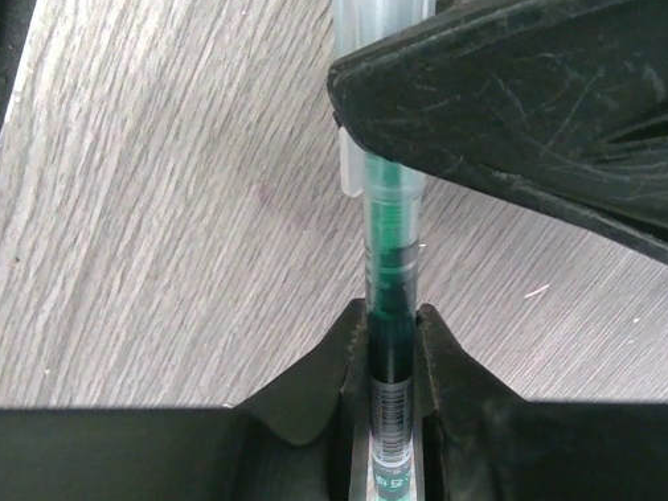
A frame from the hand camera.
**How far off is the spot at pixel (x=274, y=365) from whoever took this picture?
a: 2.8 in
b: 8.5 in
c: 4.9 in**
b

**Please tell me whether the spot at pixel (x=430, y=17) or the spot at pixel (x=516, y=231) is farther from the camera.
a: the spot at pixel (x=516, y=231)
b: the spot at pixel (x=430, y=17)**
a

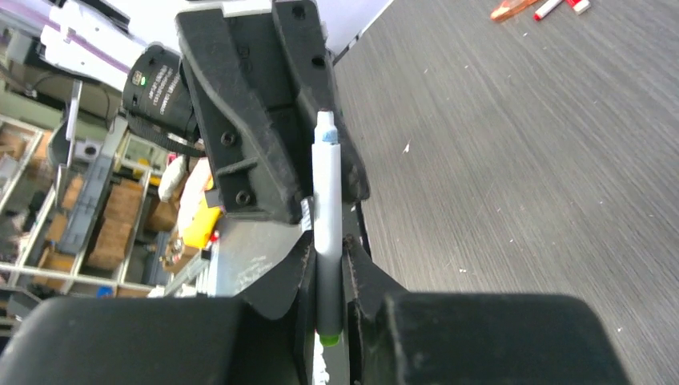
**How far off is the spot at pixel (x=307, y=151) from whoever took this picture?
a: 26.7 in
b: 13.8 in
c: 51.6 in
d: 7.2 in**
d

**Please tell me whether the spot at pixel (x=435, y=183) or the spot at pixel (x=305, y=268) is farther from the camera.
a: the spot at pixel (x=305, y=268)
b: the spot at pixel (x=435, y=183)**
b

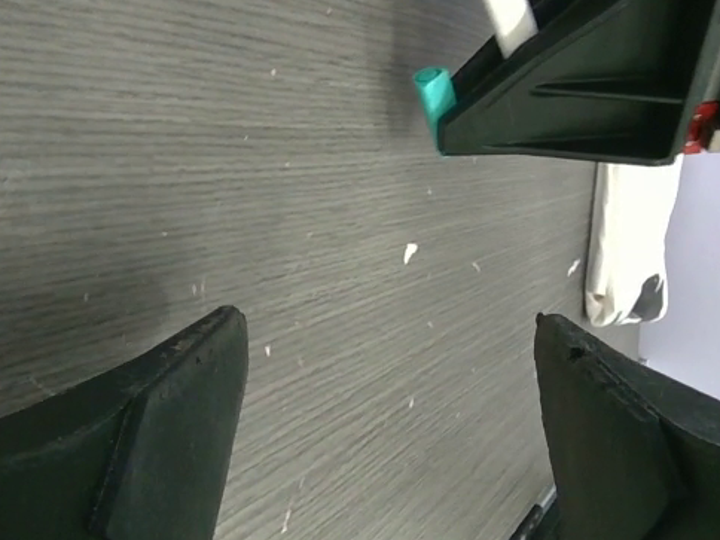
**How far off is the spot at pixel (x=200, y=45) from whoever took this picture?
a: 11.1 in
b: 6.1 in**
b

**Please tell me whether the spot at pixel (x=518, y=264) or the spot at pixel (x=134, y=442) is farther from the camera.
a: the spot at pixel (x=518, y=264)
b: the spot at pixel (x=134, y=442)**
a

